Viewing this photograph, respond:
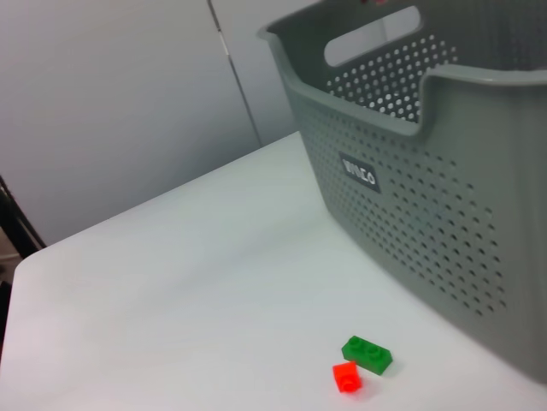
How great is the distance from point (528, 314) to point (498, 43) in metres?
0.359

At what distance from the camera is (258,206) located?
23.92 inches

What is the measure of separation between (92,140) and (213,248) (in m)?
0.350

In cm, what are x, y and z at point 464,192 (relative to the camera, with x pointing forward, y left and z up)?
(26.5, -9.5, 0.8)

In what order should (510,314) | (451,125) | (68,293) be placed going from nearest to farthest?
(451,125) → (510,314) → (68,293)

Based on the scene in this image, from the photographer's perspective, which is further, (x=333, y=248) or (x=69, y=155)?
(x=69, y=155)

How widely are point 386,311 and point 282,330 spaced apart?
84 millimetres

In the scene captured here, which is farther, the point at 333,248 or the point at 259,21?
the point at 259,21

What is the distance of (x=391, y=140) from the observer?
1.004 ft

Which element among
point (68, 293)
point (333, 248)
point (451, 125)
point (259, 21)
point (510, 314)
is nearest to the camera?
point (451, 125)

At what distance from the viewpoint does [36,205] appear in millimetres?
821

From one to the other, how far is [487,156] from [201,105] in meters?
0.630

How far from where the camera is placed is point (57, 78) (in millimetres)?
742

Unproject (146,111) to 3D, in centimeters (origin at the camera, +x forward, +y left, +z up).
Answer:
(79.4, 20.2, 14.7)

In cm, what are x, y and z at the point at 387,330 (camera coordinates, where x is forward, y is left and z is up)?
(38.0, -8.0, -8.9)

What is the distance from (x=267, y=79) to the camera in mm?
819

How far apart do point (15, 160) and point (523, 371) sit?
73.6cm

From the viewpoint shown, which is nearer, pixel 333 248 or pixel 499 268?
pixel 499 268

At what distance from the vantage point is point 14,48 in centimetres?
71.2

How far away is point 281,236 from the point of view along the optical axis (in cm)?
53.6

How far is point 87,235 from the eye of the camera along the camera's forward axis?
27.32 inches

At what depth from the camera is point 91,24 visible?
72.0 cm

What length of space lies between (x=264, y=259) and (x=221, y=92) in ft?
1.270
